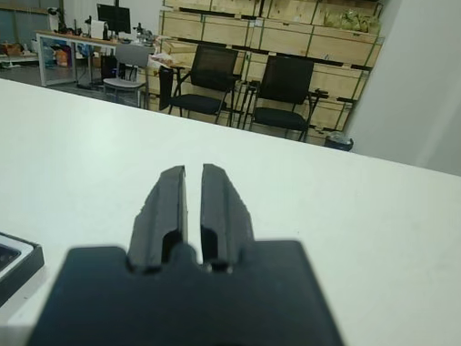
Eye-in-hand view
Going by the picture, should the monitor be shifted left or right to make it more off-centre? Left.
Should the camera pan right to bring the monitor to the centre of the shot? No.
